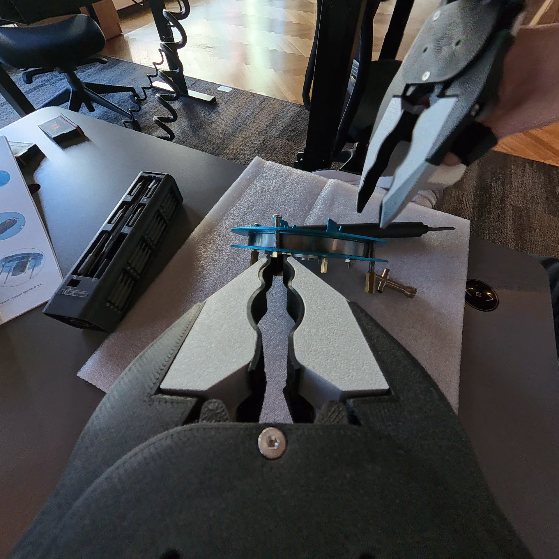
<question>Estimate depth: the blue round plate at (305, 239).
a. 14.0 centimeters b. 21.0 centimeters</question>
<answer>a.</answer>
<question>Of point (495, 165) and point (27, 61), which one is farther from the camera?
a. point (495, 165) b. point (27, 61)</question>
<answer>a.</answer>
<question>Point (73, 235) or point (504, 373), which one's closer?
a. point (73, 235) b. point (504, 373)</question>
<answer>b.</answer>
